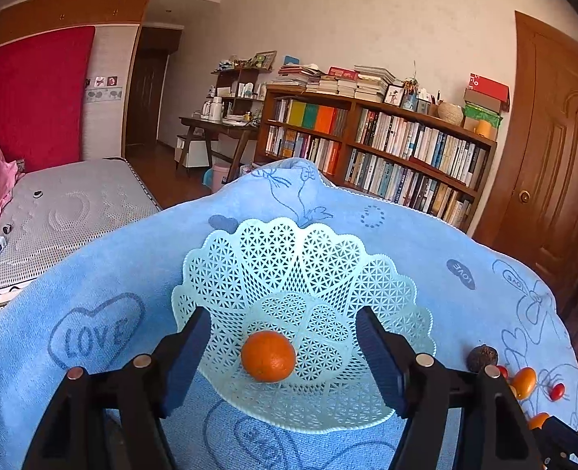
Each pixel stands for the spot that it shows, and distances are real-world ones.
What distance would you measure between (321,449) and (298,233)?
0.215 meters

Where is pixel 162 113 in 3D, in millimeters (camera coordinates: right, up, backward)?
(-2586, 2538, -4299)

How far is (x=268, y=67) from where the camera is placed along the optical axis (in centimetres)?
200.5

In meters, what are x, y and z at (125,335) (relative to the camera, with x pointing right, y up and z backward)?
(-0.111, -0.068, -0.135)

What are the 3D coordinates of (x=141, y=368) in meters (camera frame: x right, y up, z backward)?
(-0.048, -0.043, -0.063)

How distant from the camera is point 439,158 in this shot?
42.42 inches

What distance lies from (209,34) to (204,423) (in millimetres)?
4210

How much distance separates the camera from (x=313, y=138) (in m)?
1.640

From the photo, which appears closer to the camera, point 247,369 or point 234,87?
point 247,369

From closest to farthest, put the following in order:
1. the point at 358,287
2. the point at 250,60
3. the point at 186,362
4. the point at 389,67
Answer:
the point at 186,362 < the point at 358,287 < the point at 389,67 < the point at 250,60

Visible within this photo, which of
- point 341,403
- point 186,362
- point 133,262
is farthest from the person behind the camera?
point 133,262

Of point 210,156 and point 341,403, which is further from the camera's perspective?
point 210,156

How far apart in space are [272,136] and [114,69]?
8.361ft

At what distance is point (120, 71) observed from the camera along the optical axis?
7.290ft

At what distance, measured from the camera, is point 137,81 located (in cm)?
366.3

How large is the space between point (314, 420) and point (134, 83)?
563.4 centimetres

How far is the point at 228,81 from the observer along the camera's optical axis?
2.330 meters

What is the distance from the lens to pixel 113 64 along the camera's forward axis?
6.848 feet

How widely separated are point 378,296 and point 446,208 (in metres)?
1.121

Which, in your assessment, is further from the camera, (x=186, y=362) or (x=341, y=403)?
(x=341, y=403)

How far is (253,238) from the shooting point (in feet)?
0.847

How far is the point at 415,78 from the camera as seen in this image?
3.774 ft

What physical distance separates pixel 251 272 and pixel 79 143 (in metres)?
3.236
